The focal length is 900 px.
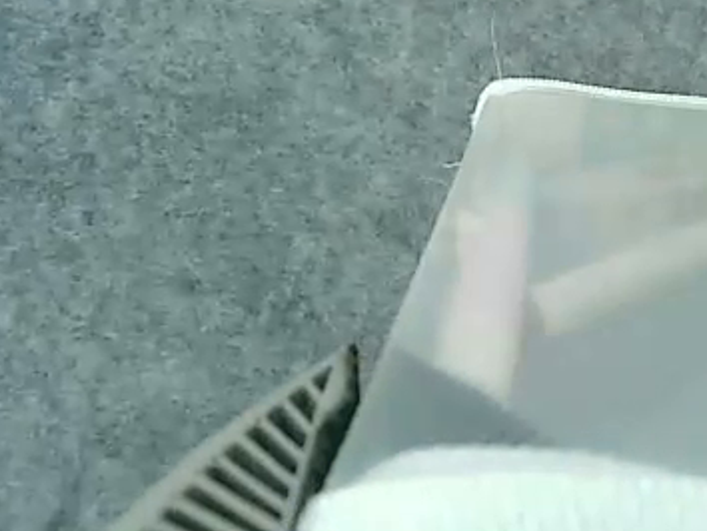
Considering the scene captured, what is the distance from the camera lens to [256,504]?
0.328 feet

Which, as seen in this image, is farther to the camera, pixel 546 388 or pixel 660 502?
pixel 546 388

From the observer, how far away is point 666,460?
0.755 ft

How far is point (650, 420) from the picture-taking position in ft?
0.761

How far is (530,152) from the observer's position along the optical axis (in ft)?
0.776

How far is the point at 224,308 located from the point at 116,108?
57 millimetres

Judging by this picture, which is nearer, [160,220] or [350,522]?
[350,522]

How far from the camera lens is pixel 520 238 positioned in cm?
23.3

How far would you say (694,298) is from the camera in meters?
0.237

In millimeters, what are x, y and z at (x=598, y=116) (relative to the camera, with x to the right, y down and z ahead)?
(66, -41, 240)

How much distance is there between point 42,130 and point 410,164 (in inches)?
3.62

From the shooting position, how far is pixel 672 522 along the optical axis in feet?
0.280

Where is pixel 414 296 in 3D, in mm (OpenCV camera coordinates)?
(16, 8, 234)

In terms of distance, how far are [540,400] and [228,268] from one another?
3.43 inches

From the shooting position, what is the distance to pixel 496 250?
23.3 centimetres

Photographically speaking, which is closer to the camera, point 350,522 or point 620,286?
point 350,522

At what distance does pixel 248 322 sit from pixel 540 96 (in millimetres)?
98

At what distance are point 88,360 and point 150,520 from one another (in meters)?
0.144

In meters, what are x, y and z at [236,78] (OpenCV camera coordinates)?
(-0.030, -0.048, 0.240)

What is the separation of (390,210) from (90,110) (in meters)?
0.079

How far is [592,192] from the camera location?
0.776ft
